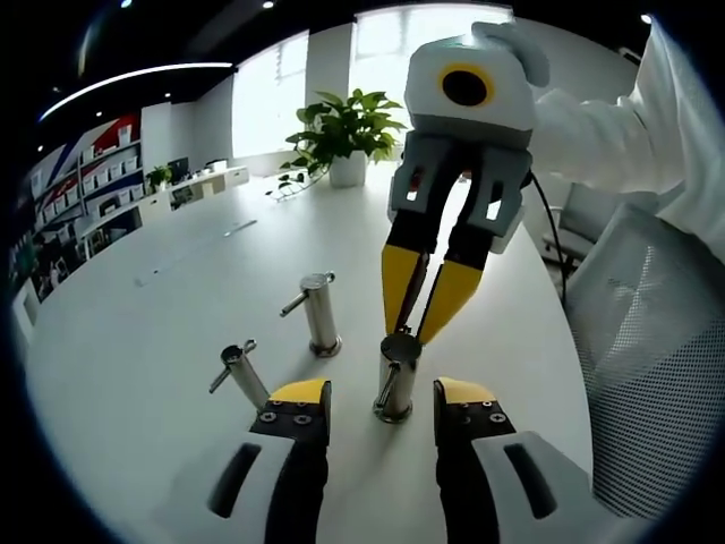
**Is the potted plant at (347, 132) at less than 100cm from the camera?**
Yes.

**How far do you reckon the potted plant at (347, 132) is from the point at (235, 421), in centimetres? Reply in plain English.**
The direct distance between the potted plant at (347, 132) and the point at (235, 421) works out to 78.9cm.

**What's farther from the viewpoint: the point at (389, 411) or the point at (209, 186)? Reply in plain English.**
Of the point at (389, 411) and the point at (209, 186), the more remote from the camera is the point at (209, 186).

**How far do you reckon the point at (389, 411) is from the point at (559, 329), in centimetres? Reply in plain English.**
Going straight from the point at (389, 411) to the point at (559, 329) covers 20.4cm.

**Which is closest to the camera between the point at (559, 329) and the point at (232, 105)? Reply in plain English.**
Of the point at (559, 329) and the point at (232, 105), nearest the camera position is the point at (559, 329).

